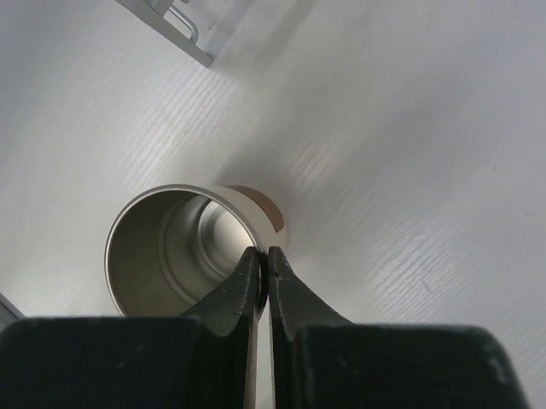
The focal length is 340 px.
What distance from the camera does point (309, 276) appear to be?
0.221 metres

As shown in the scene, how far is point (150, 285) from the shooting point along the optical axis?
172 millimetres

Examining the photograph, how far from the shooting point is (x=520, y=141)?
18.3 centimetres

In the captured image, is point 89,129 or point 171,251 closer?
point 171,251

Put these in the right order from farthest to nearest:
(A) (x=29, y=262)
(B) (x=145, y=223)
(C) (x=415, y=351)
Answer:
(A) (x=29, y=262) > (B) (x=145, y=223) > (C) (x=415, y=351)

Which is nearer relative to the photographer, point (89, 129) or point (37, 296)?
point (89, 129)

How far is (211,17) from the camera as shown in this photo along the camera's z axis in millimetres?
210

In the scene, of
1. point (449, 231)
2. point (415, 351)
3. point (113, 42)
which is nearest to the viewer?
point (415, 351)

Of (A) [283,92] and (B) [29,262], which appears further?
(B) [29,262]

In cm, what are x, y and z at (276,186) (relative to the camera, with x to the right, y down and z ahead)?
(0.3, -1.4, 21.7)

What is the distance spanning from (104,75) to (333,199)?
7.09 inches

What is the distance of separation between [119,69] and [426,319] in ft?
0.862

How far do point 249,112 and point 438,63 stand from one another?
4.47 inches

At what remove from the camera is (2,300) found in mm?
280

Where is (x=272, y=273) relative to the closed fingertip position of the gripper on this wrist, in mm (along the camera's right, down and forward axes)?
(4, 1, -40)

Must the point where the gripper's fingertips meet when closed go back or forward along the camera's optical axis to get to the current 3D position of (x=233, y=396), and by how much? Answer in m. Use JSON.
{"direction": "back", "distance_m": 0.091}

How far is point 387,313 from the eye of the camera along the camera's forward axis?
0.213m

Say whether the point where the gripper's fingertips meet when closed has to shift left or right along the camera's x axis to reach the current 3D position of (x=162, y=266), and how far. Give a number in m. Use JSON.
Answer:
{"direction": "left", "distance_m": 0.056}

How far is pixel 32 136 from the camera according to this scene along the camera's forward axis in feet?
0.828

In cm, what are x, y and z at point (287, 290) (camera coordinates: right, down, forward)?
(0.4, 2.3, 9.4)

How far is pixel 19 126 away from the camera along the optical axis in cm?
25.4

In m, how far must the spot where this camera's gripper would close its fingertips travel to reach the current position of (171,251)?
0.064

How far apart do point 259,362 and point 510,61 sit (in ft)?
0.794

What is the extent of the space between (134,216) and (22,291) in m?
0.199

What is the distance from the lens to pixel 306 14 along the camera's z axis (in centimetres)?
19.8

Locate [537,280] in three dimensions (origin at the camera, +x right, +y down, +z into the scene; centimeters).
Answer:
(15.3, 4.3, 19.1)

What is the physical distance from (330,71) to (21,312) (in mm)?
311
